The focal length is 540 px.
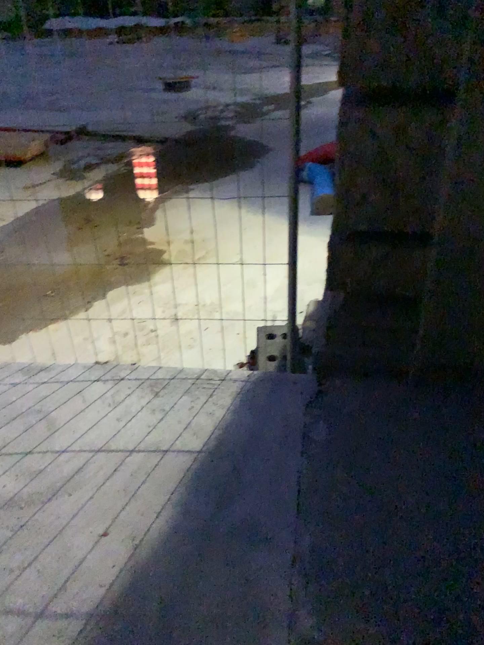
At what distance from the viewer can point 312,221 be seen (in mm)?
4441

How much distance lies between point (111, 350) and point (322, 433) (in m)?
1.42

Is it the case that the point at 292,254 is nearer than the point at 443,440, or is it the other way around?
the point at 443,440

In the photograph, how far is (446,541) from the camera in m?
1.59

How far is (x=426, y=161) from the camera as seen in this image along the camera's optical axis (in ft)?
6.15

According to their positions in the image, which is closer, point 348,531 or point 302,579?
point 302,579

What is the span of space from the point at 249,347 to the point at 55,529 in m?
1.52

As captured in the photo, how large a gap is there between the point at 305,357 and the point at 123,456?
105 cm

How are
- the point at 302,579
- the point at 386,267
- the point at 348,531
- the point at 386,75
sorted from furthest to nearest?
the point at 386,267, the point at 386,75, the point at 348,531, the point at 302,579

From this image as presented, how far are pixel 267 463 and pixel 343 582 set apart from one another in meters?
0.50

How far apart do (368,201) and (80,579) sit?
158 centimetres

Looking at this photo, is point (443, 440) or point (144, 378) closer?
point (443, 440)

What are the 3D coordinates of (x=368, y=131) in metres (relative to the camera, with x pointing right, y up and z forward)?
(0.45, 0.65, 1.88)

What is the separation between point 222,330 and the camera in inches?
121

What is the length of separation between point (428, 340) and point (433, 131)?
32.0 inches

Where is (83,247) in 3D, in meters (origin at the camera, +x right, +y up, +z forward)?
(-1.31, 0.57, 4.45)

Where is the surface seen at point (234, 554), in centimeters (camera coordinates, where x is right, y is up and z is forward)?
(-2, -71, 159)

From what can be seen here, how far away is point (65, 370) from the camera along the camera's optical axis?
2.50 m

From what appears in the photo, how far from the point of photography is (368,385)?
7.44 ft

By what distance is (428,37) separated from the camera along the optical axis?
169 cm

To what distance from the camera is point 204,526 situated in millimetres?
1688

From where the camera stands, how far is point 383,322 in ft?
7.41

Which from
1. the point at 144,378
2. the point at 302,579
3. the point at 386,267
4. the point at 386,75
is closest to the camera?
the point at 302,579
